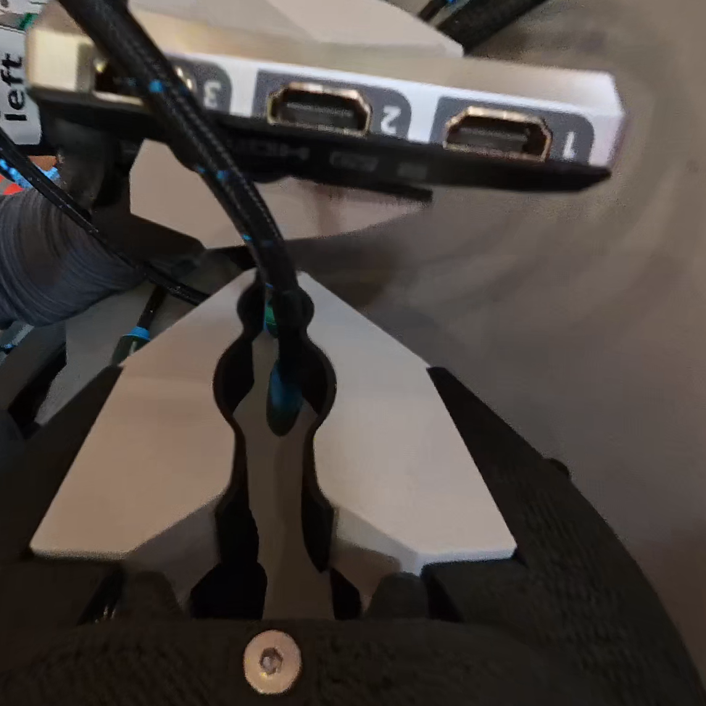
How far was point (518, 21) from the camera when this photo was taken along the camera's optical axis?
214 millimetres

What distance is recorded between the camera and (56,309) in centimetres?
34.3

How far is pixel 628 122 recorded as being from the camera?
0.163m

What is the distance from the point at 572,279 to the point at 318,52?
106mm

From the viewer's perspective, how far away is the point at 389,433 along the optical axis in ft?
0.278

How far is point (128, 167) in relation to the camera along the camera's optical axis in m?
0.153

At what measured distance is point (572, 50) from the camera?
0.622 feet

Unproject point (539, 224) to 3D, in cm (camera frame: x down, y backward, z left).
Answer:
(-4.1, -16.4, -5.7)

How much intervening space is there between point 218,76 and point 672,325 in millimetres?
119

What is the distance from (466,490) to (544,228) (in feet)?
0.366

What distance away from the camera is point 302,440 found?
17.9cm

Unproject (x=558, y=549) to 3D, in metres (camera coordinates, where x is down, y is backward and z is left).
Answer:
(0.025, -0.071, -0.026)

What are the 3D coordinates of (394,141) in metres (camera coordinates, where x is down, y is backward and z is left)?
(-0.031, -0.072, -0.006)

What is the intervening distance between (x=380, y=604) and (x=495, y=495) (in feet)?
0.081

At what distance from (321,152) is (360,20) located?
3.7cm

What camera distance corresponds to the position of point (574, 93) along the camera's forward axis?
0.074 meters

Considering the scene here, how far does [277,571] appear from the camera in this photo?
0.529 feet
